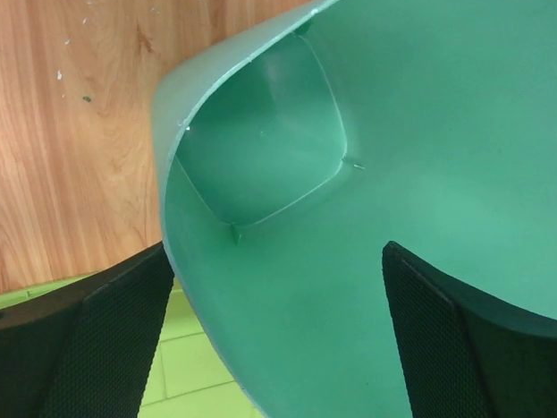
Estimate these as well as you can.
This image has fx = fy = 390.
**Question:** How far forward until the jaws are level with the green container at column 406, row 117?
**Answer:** 6.9 inches

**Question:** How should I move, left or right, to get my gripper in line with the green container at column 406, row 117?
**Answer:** right

